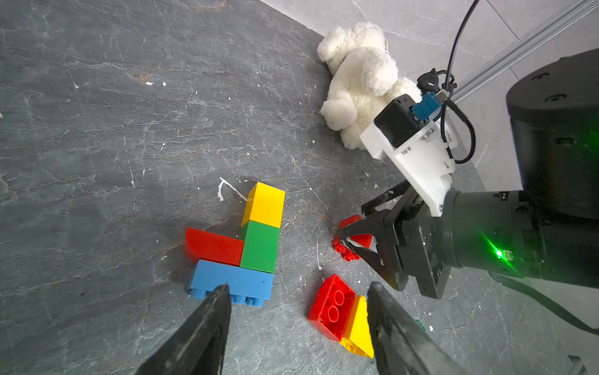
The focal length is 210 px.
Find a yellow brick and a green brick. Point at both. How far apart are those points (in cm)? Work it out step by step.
Yellow brick: pixel (265, 198), depth: about 21.0 cm
Green brick: pixel (259, 235), depth: about 19.3 cm
Gap across the image: about 3.0 cm
Depth gap = 21.0 - 19.3 = 1.7 cm
Total distance = sqrt(gap across the image^2 + depth gap^2) = sqrt(3.0^2 + 1.7^2) = 3.4 cm
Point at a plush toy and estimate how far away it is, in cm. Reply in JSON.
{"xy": [365, 86], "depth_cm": 28.7}
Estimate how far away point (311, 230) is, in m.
0.260
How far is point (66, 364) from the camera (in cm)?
13.2
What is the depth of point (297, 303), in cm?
21.6
